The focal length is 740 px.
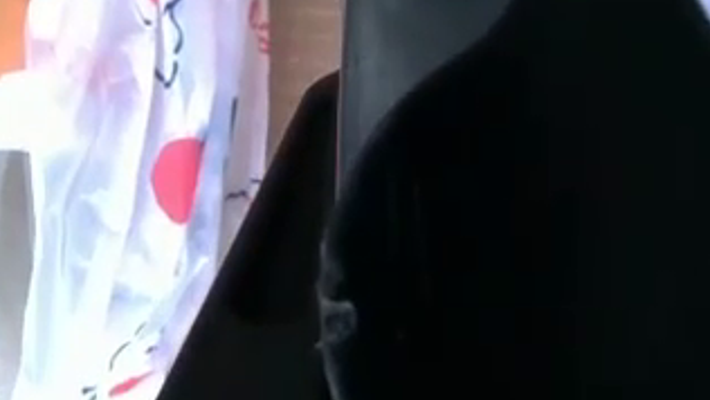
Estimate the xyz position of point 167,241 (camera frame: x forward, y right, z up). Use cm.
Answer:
(23.1, -5.6, -1.2)

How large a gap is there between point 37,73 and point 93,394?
101mm

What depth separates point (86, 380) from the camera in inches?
9.32

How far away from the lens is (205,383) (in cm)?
7.8

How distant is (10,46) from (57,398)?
107mm

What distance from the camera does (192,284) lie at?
246mm

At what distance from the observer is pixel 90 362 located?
0.234m

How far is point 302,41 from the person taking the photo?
0.276 metres

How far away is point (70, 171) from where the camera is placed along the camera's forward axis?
8.72 inches

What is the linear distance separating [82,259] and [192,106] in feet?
0.185

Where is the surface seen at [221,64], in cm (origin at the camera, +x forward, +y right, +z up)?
(22.4, -4.0, 4.2)

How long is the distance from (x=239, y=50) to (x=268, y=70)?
0.048 meters

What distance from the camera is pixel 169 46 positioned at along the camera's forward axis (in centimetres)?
21.3

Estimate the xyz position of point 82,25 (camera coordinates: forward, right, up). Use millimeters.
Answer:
(210, -77, 50)

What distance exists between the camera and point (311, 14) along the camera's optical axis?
27.5cm

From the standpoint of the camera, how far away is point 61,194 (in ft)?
0.732
